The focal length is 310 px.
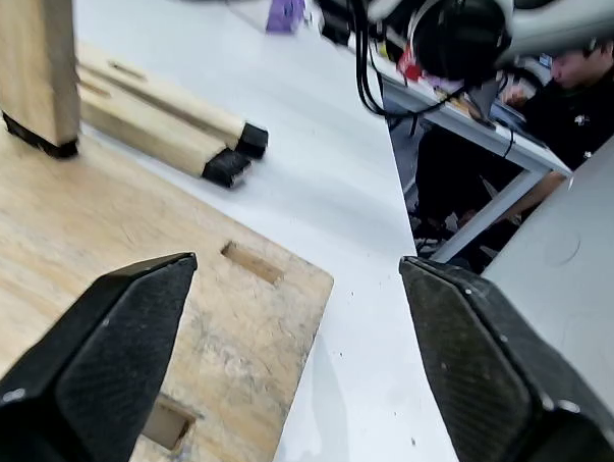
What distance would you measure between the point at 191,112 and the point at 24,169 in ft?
0.46

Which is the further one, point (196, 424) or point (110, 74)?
point (110, 74)

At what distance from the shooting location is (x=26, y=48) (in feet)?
0.44

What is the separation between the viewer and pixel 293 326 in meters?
0.15

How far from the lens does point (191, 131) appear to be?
0.25m

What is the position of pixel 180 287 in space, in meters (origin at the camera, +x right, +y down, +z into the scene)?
(-0.037, 0.016, 0.089)

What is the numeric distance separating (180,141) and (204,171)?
0.03m

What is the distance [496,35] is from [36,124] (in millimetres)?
299

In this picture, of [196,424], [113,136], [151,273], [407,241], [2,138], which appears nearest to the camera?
[151,273]

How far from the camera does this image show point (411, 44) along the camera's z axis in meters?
0.27

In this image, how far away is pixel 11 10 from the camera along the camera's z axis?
12.6 centimetres

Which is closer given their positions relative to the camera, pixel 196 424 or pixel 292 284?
pixel 196 424

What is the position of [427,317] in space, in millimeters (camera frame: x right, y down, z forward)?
(32, 23, 81)

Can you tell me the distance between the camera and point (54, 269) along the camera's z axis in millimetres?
124

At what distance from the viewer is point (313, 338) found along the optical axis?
15.2 centimetres

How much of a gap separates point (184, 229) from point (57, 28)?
0.329ft

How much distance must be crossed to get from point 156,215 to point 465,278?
6.01 inches

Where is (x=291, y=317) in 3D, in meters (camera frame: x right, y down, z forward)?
(-0.008, 0.045, 0.156)

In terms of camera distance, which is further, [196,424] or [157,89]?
[157,89]

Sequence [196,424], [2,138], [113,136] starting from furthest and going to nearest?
[113,136] > [2,138] > [196,424]

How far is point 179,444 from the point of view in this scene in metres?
0.10

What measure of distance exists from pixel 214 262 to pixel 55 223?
7.1cm

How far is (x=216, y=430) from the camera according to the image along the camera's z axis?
0.353ft
